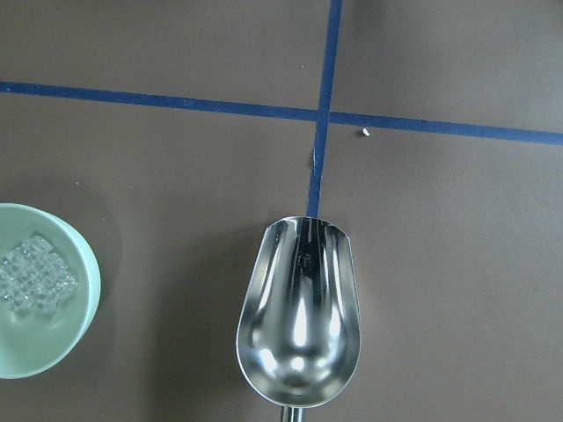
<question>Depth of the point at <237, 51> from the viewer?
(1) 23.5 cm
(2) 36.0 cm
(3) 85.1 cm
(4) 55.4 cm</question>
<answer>(2) 36.0 cm</answer>
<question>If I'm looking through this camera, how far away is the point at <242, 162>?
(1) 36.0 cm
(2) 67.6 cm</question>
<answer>(1) 36.0 cm</answer>
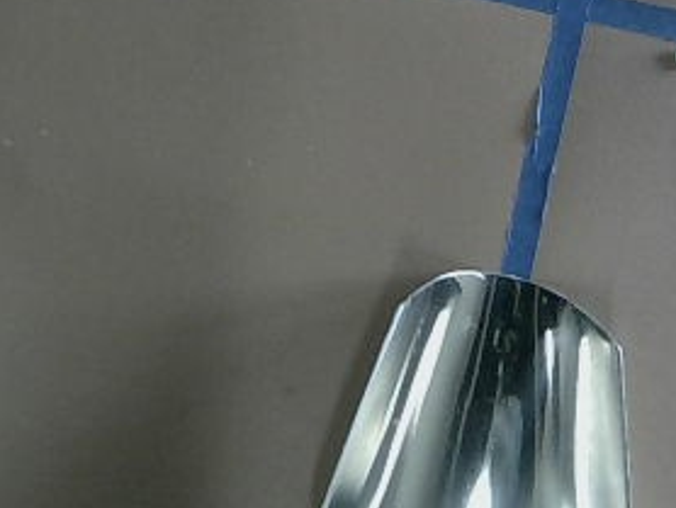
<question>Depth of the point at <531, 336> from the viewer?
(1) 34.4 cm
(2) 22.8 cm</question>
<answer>(1) 34.4 cm</answer>
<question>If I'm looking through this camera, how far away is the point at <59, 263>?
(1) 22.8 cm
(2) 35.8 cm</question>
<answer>(2) 35.8 cm</answer>
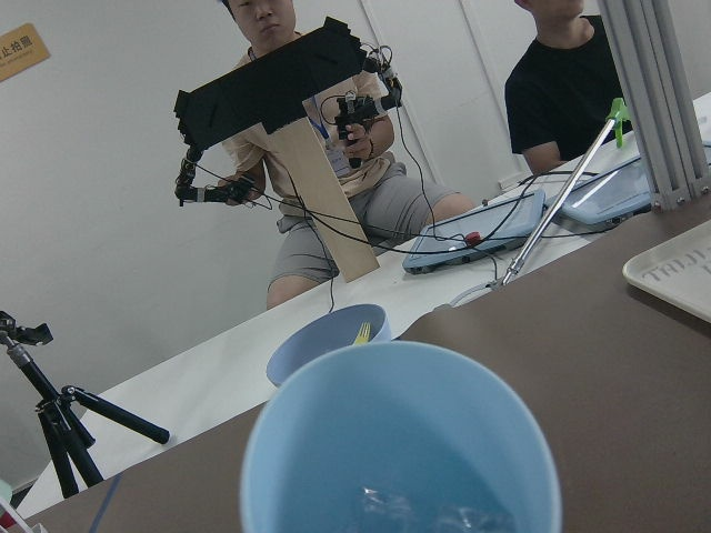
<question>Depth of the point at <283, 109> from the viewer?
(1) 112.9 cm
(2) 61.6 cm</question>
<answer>(1) 112.9 cm</answer>
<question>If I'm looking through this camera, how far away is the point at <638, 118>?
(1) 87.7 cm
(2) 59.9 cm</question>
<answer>(2) 59.9 cm</answer>
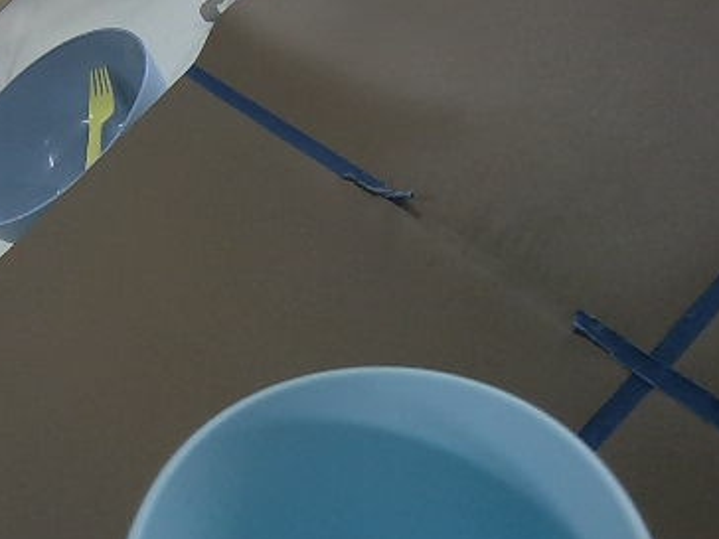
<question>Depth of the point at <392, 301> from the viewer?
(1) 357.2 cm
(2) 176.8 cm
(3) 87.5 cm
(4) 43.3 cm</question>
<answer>(4) 43.3 cm</answer>
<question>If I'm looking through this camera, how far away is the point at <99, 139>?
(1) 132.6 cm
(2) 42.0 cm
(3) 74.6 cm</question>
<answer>(3) 74.6 cm</answer>
